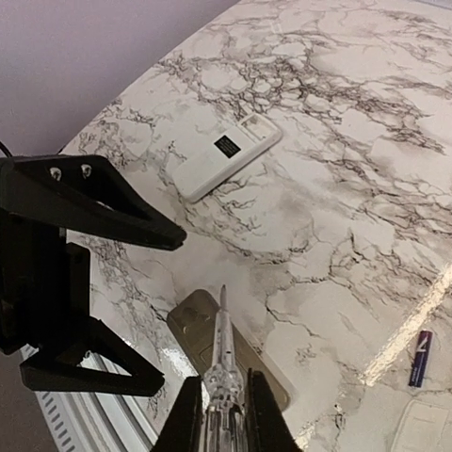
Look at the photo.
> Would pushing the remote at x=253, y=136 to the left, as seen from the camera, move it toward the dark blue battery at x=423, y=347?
No.
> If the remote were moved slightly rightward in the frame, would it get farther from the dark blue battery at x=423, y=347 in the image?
No.
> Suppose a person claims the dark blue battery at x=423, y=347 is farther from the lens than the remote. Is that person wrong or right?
Wrong.
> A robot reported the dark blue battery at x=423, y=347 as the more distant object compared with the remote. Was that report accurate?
No.
